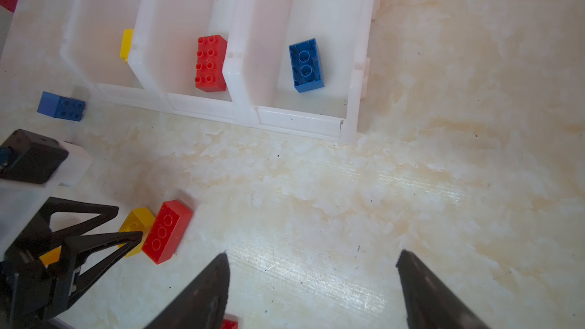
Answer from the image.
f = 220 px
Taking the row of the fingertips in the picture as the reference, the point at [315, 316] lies below it.
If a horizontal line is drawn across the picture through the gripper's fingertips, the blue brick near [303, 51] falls above it.
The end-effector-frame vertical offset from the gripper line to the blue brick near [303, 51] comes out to 6.1 centimeters up.
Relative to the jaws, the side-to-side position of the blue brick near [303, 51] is 0.8 centimeters left.
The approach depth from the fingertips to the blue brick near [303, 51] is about 20.2 centimeters.
